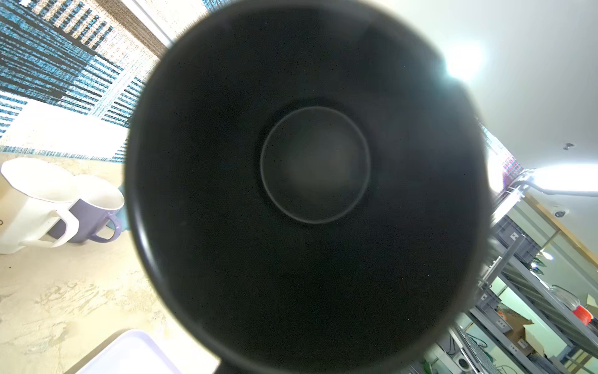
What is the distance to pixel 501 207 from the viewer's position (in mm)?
712

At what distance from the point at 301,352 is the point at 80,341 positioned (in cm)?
41.0

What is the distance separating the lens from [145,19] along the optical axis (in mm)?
426

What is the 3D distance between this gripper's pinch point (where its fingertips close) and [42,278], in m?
0.428

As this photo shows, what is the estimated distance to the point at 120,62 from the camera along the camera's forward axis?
501 mm

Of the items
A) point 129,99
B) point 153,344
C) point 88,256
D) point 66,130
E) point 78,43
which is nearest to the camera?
point 153,344

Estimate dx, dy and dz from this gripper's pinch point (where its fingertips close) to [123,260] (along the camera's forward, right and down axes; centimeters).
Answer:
(33.7, -33.5, 10.3)

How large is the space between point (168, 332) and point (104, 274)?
15.3cm

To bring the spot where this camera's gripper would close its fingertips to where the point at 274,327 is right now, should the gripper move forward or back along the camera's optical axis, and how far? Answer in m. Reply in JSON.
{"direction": "back", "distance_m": 0.034}

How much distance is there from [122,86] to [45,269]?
42.5 cm

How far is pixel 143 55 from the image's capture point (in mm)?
531

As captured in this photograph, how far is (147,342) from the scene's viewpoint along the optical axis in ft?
1.135

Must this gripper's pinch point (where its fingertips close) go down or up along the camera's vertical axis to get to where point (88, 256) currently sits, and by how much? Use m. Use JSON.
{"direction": "down", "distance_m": 0.079}

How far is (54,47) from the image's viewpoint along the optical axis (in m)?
0.388

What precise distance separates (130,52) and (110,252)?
0.430 m

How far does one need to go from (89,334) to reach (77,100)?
462 millimetres

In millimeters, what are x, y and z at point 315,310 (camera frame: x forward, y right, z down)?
(67, 9, 39)

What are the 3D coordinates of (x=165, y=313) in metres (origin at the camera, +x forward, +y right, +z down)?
(0.414, -0.241, 0.246)

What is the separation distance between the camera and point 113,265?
0.405m

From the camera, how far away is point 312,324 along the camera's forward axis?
62 millimetres

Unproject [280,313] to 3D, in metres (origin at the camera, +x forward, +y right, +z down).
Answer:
(0.066, -0.002, 0.039)

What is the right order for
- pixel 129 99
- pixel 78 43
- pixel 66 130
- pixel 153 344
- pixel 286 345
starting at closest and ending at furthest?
pixel 286 345 < pixel 153 344 < pixel 78 43 < pixel 66 130 < pixel 129 99

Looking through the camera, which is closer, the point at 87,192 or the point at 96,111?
the point at 87,192

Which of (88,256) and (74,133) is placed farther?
(74,133)

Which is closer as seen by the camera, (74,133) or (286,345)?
(286,345)

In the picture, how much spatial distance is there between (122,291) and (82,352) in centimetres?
10.6

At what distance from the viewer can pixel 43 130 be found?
18.22 inches
